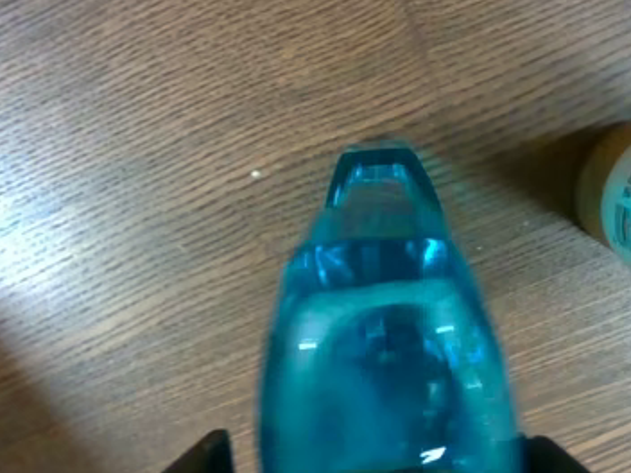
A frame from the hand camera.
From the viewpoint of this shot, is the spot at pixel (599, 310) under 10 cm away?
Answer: nope
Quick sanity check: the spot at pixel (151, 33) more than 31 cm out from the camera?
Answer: nope
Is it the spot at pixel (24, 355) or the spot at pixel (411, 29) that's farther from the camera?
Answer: The spot at pixel (24, 355) is the more distant one.
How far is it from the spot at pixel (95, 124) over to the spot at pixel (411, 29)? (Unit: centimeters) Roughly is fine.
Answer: approx 11 cm
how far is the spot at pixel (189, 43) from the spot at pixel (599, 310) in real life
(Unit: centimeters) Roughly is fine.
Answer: About 17 cm.
